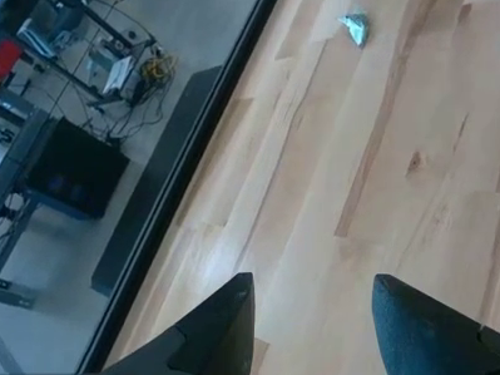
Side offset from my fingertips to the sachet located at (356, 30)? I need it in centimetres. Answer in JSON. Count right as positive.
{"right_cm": 6.5}
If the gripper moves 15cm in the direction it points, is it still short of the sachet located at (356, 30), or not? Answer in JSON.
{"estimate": true}
